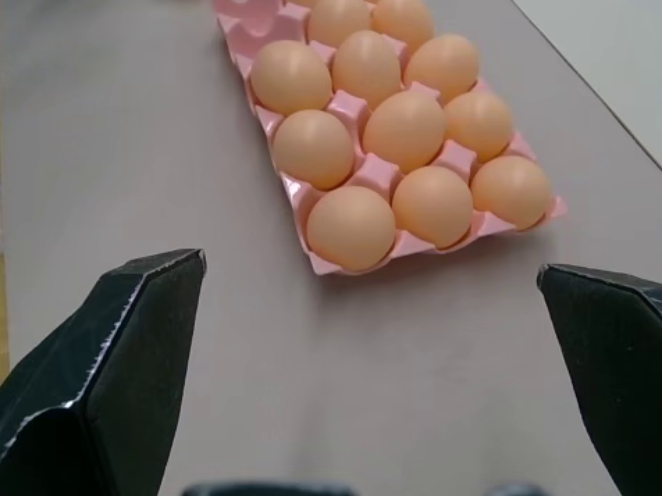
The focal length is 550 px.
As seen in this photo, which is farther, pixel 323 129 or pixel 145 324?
pixel 323 129

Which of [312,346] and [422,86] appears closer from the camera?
[312,346]

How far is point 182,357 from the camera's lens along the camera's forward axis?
0.090 meters

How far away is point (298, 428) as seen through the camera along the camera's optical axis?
0.723 ft

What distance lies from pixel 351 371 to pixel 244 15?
25.3cm

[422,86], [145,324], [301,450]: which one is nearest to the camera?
[145,324]

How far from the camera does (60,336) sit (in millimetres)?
65

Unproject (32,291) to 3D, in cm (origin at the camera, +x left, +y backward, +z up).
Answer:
(13.5, -24.9, -1.9)

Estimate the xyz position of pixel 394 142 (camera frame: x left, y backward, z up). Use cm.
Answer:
(-3.2, -27.3, 5.3)

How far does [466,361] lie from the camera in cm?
24.6

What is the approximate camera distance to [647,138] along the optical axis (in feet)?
1.180

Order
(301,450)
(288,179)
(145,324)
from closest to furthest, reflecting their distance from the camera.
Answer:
1. (145,324)
2. (301,450)
3. (288,179)

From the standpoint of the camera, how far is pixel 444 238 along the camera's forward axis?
0.256m

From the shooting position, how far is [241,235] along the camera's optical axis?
10.96 inches

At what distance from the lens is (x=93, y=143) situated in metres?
0.305

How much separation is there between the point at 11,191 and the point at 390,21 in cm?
23.5

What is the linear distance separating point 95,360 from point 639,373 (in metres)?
0.069

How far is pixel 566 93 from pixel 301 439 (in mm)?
304

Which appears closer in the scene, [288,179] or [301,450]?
[301,450]

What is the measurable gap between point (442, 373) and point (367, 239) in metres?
0.067

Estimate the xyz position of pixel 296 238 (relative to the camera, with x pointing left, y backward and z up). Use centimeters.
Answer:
(1.7, -28.2, 0.5)

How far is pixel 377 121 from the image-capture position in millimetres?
280

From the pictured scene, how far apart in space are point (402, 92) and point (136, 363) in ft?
0.813
